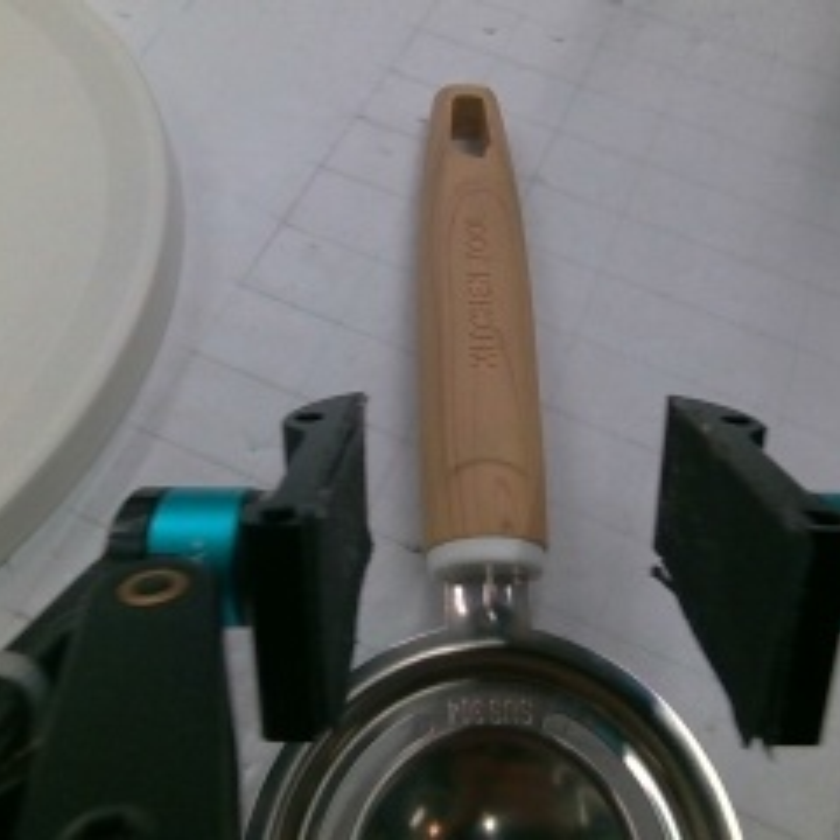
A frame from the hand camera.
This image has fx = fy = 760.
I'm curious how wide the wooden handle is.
~0.8 inches.
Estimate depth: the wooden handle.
~5.5 inches.
